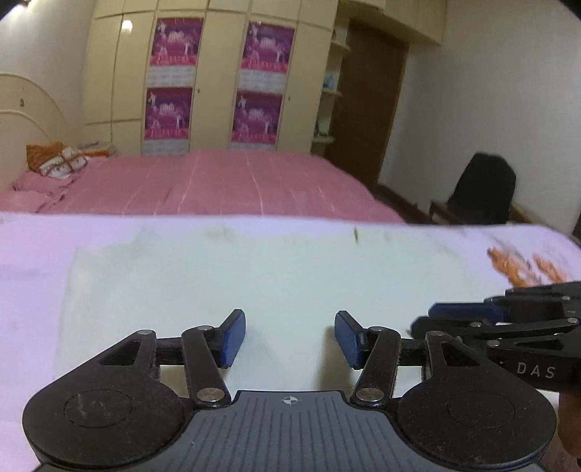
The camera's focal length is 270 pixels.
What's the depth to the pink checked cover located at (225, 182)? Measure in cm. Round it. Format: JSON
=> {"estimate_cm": 117}
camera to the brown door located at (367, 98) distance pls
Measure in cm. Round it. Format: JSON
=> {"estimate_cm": 282}
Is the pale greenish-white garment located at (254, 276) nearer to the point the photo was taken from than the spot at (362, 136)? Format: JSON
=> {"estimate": true}
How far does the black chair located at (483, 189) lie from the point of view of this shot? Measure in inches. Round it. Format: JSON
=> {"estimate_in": 75}
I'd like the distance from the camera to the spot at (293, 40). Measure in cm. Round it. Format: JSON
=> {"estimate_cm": 180}
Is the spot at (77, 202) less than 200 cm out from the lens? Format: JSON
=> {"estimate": true}
